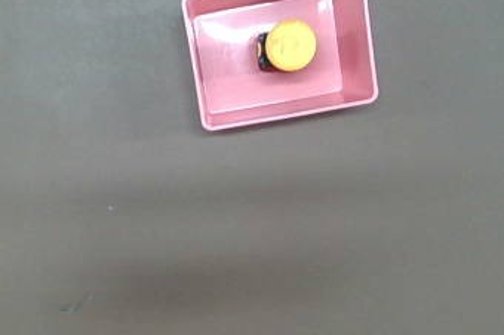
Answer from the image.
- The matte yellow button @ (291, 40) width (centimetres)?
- 4 cm
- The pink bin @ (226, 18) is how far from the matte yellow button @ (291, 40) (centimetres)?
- 9 cm
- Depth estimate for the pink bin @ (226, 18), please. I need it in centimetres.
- 51 cm
